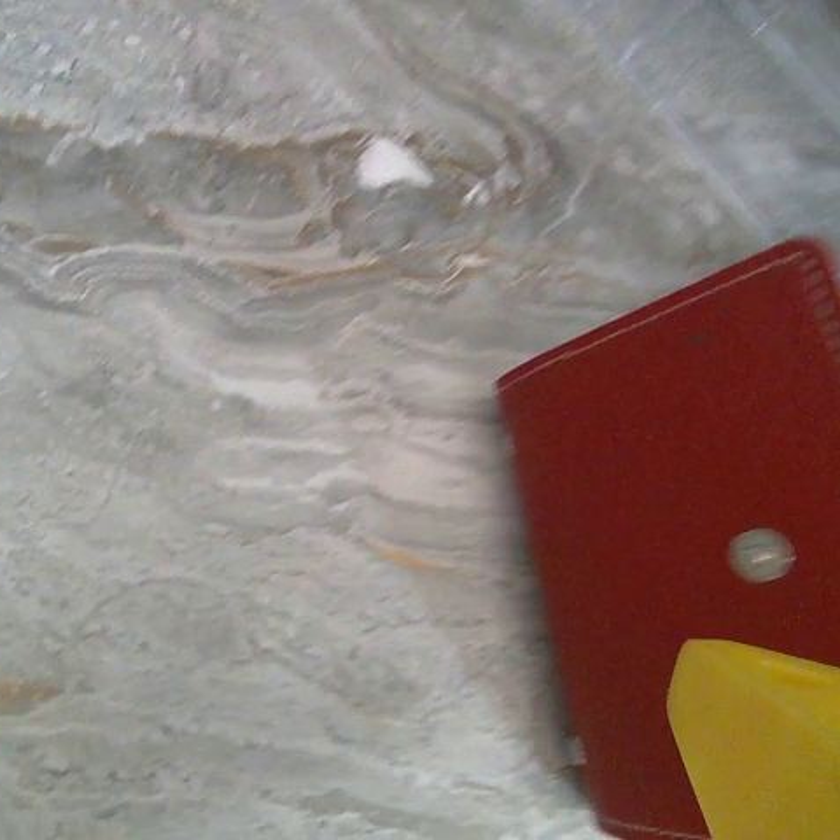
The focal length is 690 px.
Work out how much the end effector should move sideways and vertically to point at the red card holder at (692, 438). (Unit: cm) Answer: 7.0 cm right, then 1.2 cm up
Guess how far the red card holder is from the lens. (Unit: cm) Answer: 13.2 cm
